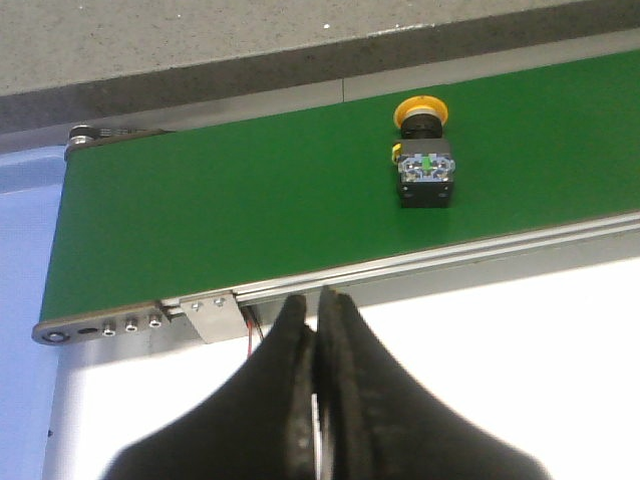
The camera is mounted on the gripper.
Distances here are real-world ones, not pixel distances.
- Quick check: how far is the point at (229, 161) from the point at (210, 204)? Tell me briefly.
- Around 4.1 cm.
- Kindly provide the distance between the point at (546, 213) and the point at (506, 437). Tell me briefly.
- Straight line: 14.5 cm.
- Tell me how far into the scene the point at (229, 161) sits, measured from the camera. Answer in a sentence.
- That's 37.1 cm.
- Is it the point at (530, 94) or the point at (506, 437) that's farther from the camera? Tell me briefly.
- The point at (530, 94).
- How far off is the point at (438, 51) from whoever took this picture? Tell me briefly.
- About 42.4 cm from the camera.
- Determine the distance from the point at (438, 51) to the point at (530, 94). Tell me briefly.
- Approximately 9.0 cm.
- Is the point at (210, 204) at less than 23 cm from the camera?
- No
